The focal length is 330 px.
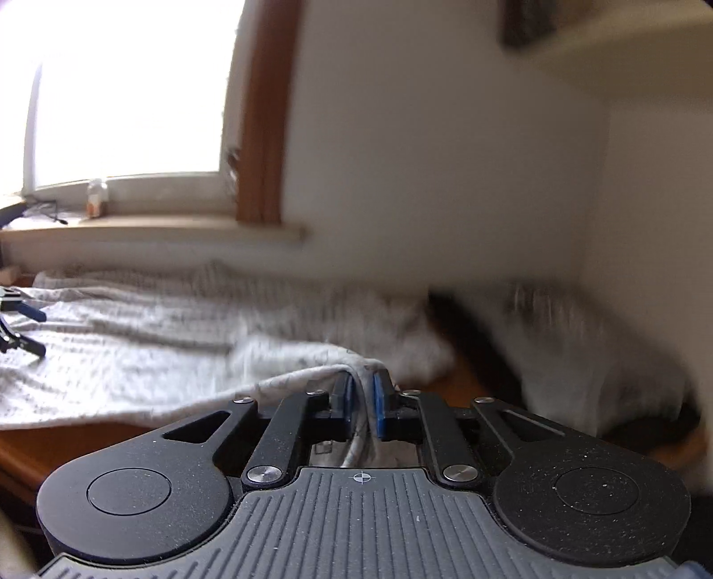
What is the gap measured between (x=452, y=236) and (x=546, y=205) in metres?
0.20

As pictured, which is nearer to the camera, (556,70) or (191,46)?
(556,70)

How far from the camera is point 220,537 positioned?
40 millimetres

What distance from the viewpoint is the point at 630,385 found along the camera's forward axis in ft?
0.98

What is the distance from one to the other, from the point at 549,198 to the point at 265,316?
0.52 m

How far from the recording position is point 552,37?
0.32m

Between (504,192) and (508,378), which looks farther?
(504,192)

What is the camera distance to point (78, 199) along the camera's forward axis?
53.0 centimetres

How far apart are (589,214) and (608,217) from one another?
4.3 cm

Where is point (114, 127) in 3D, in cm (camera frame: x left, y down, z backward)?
(53.4, -37.1, -51.6)

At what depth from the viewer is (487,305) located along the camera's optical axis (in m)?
0.48

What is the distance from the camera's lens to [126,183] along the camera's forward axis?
541 millimetres

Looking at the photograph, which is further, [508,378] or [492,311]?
[492,311]

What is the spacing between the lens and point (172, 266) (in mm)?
524

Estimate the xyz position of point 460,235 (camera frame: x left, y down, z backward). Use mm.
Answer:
(-164, -108, -552)

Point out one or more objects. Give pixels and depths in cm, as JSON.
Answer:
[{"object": "shirt", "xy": [156, 348], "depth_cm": 33.2}, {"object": "table", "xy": [468, 374], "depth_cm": 37.6}]

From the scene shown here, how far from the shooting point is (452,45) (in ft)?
1.40

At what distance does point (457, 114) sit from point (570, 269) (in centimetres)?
37.6
